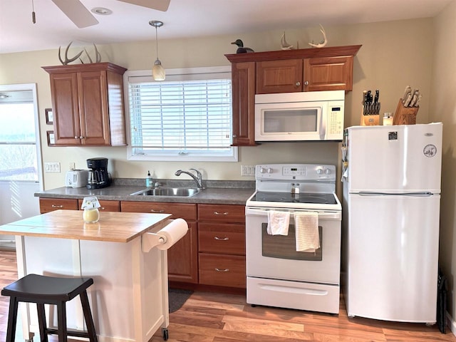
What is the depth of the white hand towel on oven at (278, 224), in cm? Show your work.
Edge pixels: (278, 210), (278, 235)
Actual size ≈ 19.1 cm
Size in pixels = 235 - 210 = 25 px
Focal length ≈ 320 px
Distance from the camera = focal length · actual size / size in pixels = 320 · 19.1 / 25 = 244.5 cm
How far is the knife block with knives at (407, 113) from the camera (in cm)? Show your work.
Edge pixels: (394, 112), (417, 112)
Actual size ≈ 17.8 cm
Size in pixels = 417 - 394 = 23 px
Distance from the camera = focal length · actual size / size in pixels = 320 · 17.8 / 23 = 247.7 cm
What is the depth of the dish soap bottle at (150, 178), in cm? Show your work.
Edge pixels: (149, 170), (149, 187)
Actual size ≈ 18.5 cm
Size in pixels = 187 - 170 = 17 px
Distance from the camera = focal length · actual size / size in pixels = 320 · 18.5 / 17 = 348.2 cm
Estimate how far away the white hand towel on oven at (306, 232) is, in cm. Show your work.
Edge pixels: (306, 212), (308, 252)
Actual size ≈ 30.5 cm
Size in pixels = √((308 - 306)² + (252 - 212)²) = 40 px
Distance from the camera = focal length · actual size / size in pixels = 320 · 30.5 / 40 = 244.0 cm
